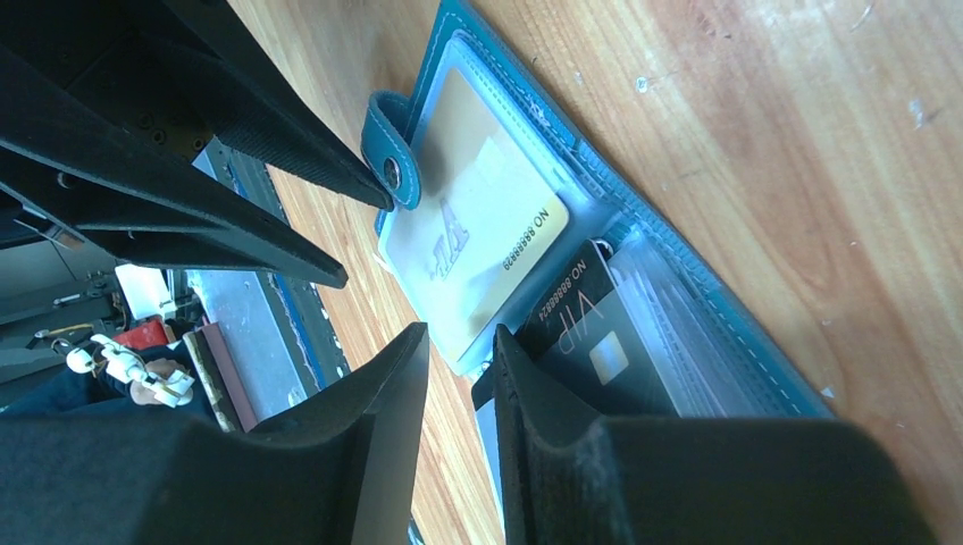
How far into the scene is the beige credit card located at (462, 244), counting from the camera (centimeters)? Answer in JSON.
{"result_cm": 14.6}
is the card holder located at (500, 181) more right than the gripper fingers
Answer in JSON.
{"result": true}
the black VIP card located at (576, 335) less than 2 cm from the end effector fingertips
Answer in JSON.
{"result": false}
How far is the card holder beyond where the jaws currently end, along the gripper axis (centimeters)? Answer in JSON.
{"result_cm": 1.6}
